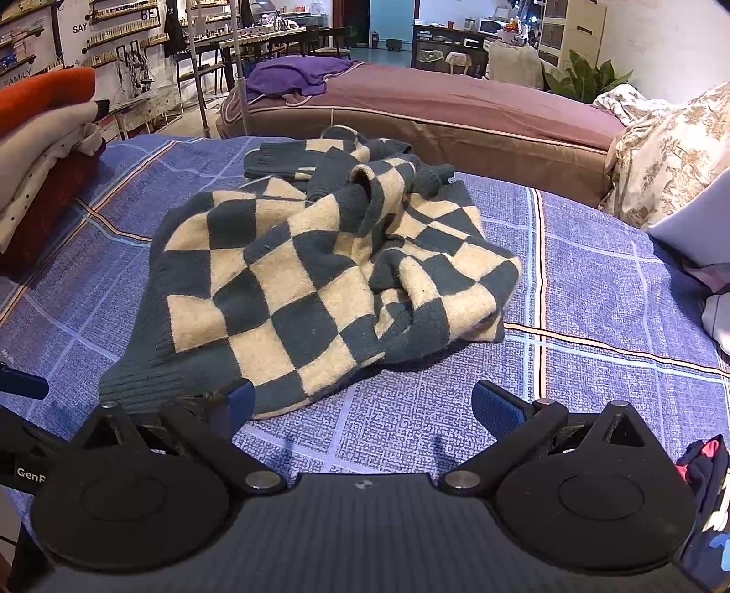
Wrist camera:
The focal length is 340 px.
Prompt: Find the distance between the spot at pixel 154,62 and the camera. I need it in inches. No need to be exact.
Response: 88in.

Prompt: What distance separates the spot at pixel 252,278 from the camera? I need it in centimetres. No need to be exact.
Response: 25cm.

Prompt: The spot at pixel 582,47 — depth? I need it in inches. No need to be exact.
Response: 54in.

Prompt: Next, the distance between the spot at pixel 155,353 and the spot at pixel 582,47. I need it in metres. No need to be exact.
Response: 2.43m.

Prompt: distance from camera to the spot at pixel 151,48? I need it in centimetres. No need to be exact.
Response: 210cm.

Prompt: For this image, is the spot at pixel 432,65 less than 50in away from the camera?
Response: No.

